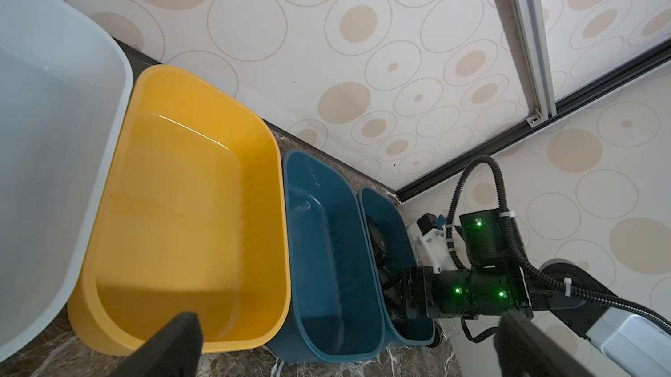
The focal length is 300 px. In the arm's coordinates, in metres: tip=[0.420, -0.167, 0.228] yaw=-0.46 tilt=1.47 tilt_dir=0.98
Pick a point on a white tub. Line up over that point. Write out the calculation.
White tub: pixel (27, 78)
Going straight down, the gripper lands: below the image
Offset right in the image ≈ -0.166 m
Offset up in the image ≈ 0.187 m
Image right, in the arm's axes = (cos(yaw), sin(yaw)) = (cos(-0.46), sin(-0.46)) = (0.896, -0.444)
Image up, in the arm's axes = (-sin(yaw), cos(yaw)) = (0.444, 0.896)
Move = offset right * image right + offset up * image up = -0.166 * (0.896, -0.444) + 0.187 * (0.444, 0.896) = (-0.066, 0.241) m
New position = tip + move = (0.420, -0.167) + (-0.066, 0.241) = (0.354, 0.074) m
Distance to move = sqrt((-0.066)^2 + 0.241^2) = 0.250 m
Lined up before moving (within 0.02 m)? 0.250 >= 0.02, so no
